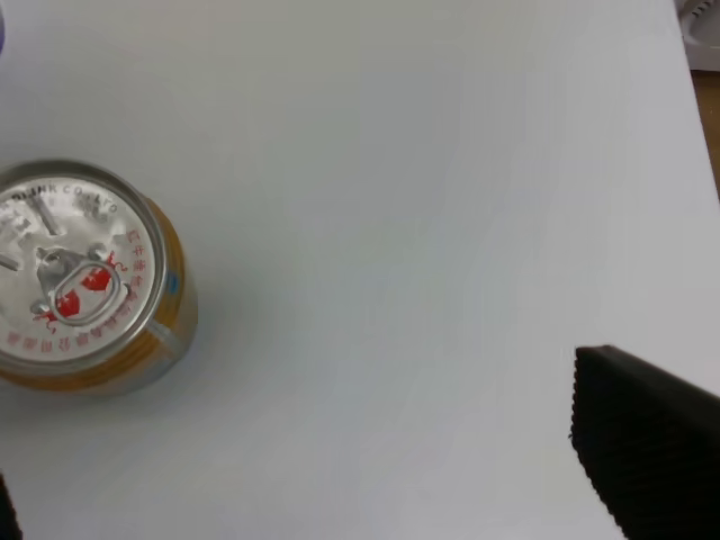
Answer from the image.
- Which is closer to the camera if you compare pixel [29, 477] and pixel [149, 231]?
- Pixel [149, 231].
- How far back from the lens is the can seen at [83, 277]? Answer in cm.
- 18.3cm.
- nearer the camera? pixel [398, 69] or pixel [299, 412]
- Pixel [299, 412].
